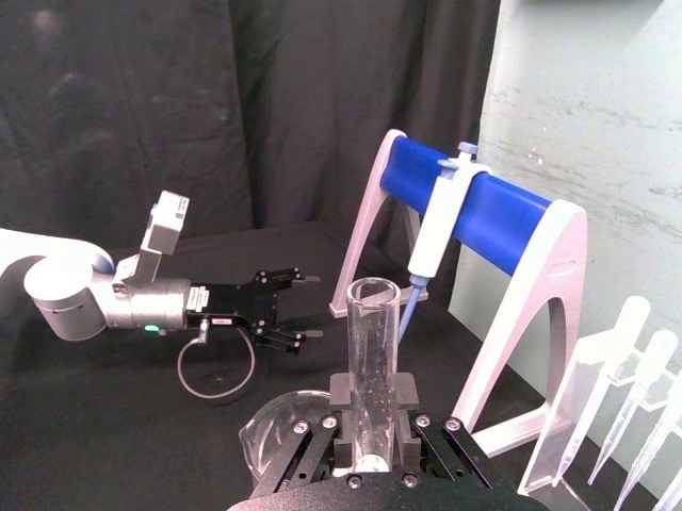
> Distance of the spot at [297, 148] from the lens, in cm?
85.2 centimeters or so.
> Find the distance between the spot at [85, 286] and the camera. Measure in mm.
That's 413 millimeters.
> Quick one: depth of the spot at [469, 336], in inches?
Roughly 24.3 inches.
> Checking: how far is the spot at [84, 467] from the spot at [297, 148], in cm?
I'd say 63.8 centimeters.
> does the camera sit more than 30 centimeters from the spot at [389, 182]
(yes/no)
yes
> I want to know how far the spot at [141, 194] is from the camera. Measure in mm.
I'd say 785 millimeters.
